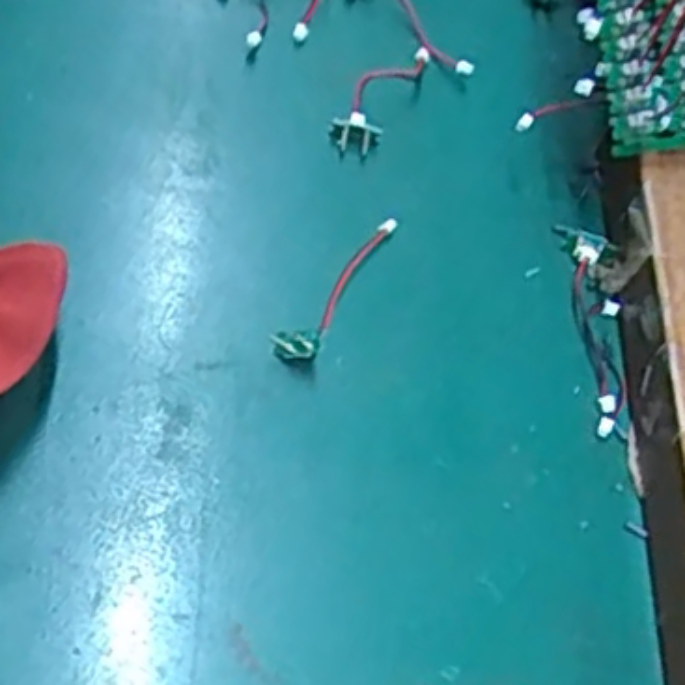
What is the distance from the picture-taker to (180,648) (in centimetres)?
25.6

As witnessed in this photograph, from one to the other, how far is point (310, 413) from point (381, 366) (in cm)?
2.6

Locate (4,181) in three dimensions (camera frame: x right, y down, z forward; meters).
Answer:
(-0.104, -0.049, 0.322)

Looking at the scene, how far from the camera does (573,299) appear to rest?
0.34 metres

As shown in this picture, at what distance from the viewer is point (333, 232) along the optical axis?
335 mm

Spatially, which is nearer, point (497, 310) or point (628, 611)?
point (628, 611)

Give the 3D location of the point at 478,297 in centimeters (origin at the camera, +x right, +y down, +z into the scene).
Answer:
(4.2, -1.4, 33.2)

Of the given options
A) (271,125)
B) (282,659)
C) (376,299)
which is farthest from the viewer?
(271,125)

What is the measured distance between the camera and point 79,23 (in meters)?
0.37

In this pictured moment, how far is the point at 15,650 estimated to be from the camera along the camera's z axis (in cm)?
24.7

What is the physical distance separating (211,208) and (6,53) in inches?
3.57

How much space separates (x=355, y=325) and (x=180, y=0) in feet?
0.47

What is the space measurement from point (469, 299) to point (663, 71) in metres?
0.09

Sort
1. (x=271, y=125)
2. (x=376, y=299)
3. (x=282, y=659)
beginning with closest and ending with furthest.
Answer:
(x=282, y=659) → (x=376, y=299) → (x=271, y=125)

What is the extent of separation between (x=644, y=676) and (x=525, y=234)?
14.5cm

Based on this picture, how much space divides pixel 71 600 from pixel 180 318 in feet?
0.29

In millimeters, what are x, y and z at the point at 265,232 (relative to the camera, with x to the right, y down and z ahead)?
(-24, -34, 332)

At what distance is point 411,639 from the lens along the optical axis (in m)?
0.27

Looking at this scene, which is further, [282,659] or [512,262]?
[512,262]

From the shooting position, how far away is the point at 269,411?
0.978 ft

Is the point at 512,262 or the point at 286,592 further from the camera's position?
the point at 512,262

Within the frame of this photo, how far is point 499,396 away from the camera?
1.027 feet

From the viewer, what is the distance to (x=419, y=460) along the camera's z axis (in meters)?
0.30
